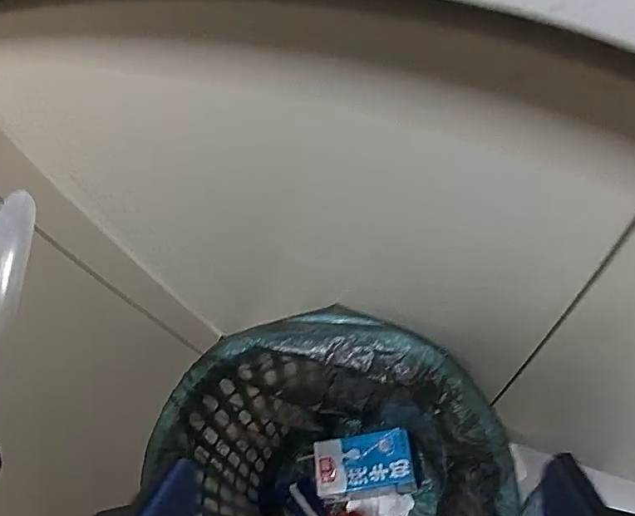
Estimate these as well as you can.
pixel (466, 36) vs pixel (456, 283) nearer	pixel (466, 36)
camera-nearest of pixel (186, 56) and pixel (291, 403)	pixel (186, 56)
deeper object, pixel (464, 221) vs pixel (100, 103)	pixel (100, 103)
